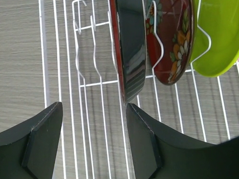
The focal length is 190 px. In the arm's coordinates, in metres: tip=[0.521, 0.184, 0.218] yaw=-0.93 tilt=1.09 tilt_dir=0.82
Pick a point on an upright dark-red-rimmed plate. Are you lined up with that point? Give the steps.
Upright dark-red-rimmed plate: at (127, 32)
Going straight down, the gripper lands at: (129, 114)
Offset right in the image ~ 0.027 m
Offset up in the image ~ 0.062 m
Image right, in the arm's axes = (cos(yaw), sin(yaw)) = (cos(-0.93), sin(-0.93)) = (0.598, -0.802)
Image up, in the arm's axes = (-sin(yaw), cos(yaw)) = (0.802, 0.598)
Move = offset right * image right + offset up * image up = 0.027 * (0.598, -0.802) + 0.062 * (0.802, 0.598) = (0.066, 0.015) m
Goal = tip + move = (0.521, 0.184) + (0.066, 0.015) = (0.587, 0.199) m
Distance to move = sqrt(0.066**2 + 0.015**2) = 0.068 m
Lined up (within 0.02 m)? 0.068 >= 0.02, so no
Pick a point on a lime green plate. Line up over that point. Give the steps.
Lime green plate: at (220, 23)
Going straight down, the gripper lands at: (129, 114)
Offset right in the image ~ 0.128 m
Offset up in the image ~ 0.109 m
Image right, in the arm's axes = (cos(yaw), sin(yaw)) = (cos(-0.93), sin(-0.93)) = (0.598, -0.802)
Image up, in the arm's axes = (-sin(yaw), cos(yaw)) = (0.802, 0.598)
Move = offset right * image right + offset up * image up = 0.128 * (0.598, -0.802) + 0.109 * (0.802, 0.598) = (0.164, -0.037) m
Goal = tip + move = (0.521, 0.184) + (0.164, -0.037) = (0.685, 0.147) m
Distance to move = sqrt(0.164**2 + (-0.037)**2) = 0.168 m
Already lined up (within 0.02 m)? 0.168 >= 0.02, so no
